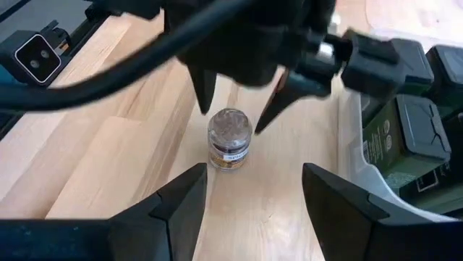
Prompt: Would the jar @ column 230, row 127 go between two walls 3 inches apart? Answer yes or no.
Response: Yes

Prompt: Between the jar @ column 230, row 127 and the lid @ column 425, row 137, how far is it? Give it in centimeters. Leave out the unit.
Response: 14.4

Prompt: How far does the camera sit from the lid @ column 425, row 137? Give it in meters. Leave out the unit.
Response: 0.165

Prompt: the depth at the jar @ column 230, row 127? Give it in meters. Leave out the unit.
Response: 0.201

